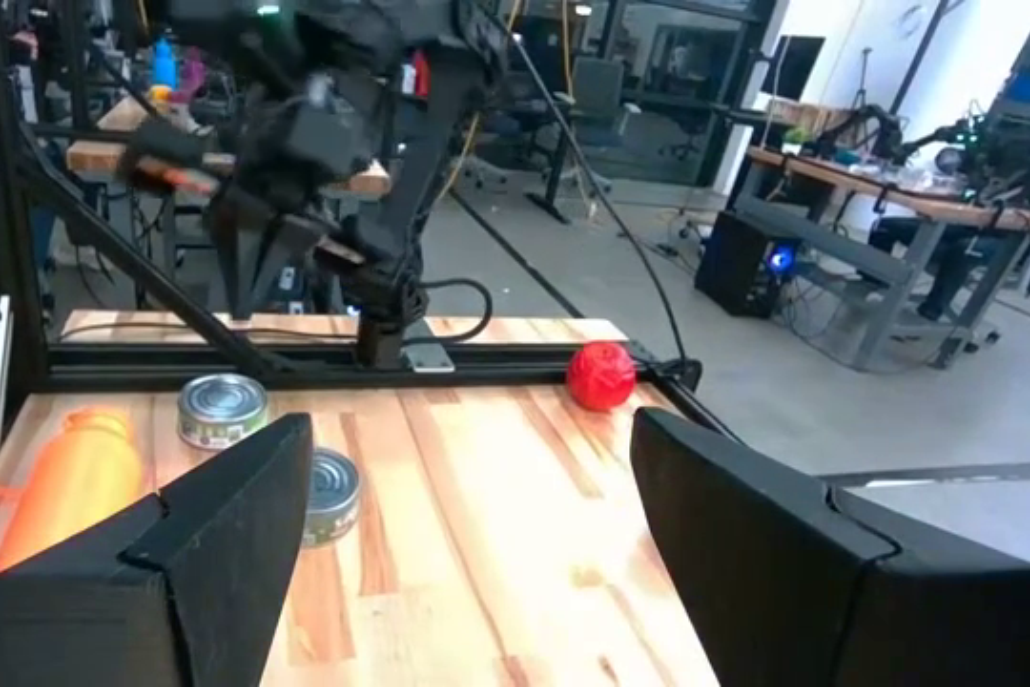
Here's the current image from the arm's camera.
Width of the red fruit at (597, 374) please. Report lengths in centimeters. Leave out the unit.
7.7
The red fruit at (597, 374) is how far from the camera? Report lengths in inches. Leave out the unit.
28.0
